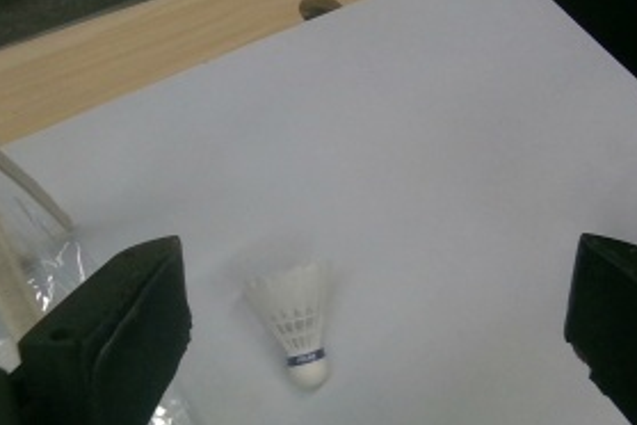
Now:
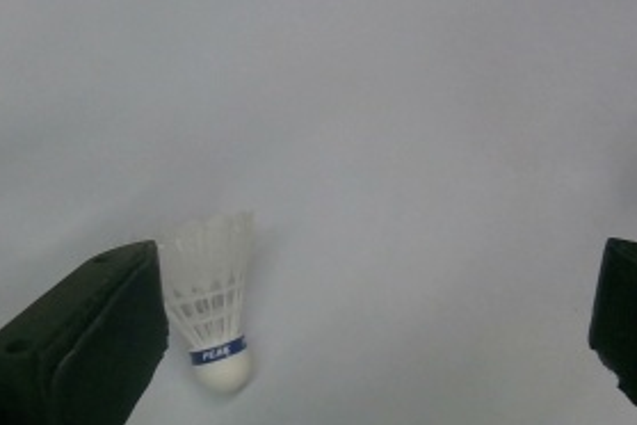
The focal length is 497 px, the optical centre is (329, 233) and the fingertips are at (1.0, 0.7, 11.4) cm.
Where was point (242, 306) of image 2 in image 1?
[323, 326]
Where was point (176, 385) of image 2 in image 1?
[274, 381]
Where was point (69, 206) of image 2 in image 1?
[200, 253]
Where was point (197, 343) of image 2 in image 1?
[293, 351]
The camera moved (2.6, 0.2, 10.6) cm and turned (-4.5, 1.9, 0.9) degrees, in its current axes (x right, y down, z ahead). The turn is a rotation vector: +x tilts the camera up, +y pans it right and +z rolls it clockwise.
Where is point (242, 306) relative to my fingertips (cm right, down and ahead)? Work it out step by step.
Match in image 1: (323, 326)
Lens distortion: small
Without the rotation = (323, 326) rotated by (4.5, -1.9, -0.9) degrees = (308, 286)
Shift in x = 308 - 242 = 66 px
Pixels from centre = 308 - 329 = -21 px
Depth = (focal length × move right - pixels from centre × move ahead) / shift = (497 × 2.6 - (-21) × 10.6) / 66 = (1292.2 - (-222.6)) / 66 = 1514.8 / 66 = 23.0 cm
Right of the camera = (x - centre x) × depth / focal length = (242 - 329) × 23.0 / 497 = -4.0 cm
Down from the camera = (y - centre y) × depth / focal length = (306 - 233) × 23.0 / 497 = 3.4 cm
From the fingertips = (right, down, depth) - fingertips = (-4.0, 3.4, 23.0) - (1.0, 0.7, 11.4) = (-5.0, 2.7, 11.6) cm
Would the fingertips close on that exact spot? no
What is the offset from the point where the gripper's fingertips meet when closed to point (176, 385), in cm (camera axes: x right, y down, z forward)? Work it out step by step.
Match in image 1: (274, 381)
Lens distortion: small
Without the rotation = (274, 381) rotated by (4.5, -1.9, -0.9) degrees = (261, 341)
Shift in x = 261 - 176 = 85 px
Pixels from centre = 261 - 329 = -68 px
Depth = (focal length × move right - pixels from centre × move ahead) / shift = (497 × 2.6 - (-68) × 10.6) / 85 = (1292.2 - (-720.8)) / 85 = 2013 / 85 = 23.7 cm
Right of the camera = (x - centre x) × depth / focal length = (176 - 329) × 23.7 / 497 = -7.3 cm
Down from the camera = (y - centre y) × depth / focal length = (385 - 233) × 23.7 / 497 = 7.2 cm
From the fingertips = (right, down, depth) - fingertips = (-7.3, 7.2, 23.7) - (1.0, 0.7, 11.4) = (-8.3, 6.5, 12.3) cm
Would the fingertips close on that exact spot? no
